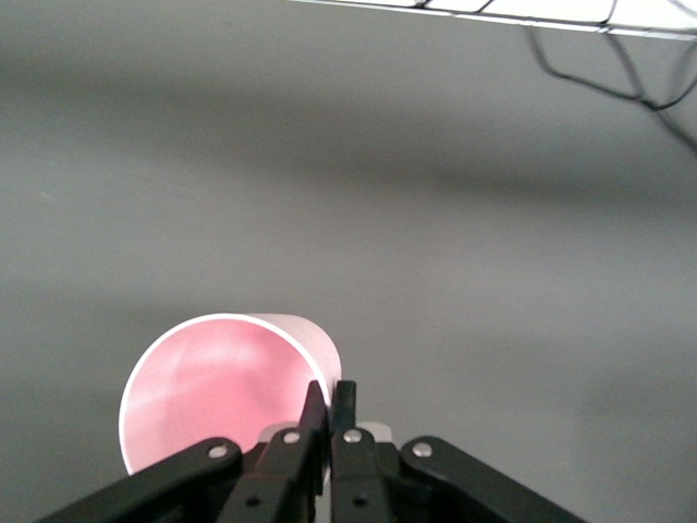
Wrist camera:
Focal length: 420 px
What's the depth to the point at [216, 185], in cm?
48.1 cm from the camera.
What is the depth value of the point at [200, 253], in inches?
The depth is 19.2 in.
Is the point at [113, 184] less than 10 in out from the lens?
no
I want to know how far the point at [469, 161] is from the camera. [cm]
Somewhere near 47.8 cm.
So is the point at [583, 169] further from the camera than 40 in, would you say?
no
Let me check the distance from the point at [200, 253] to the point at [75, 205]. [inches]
Straight line: 6.1 in.
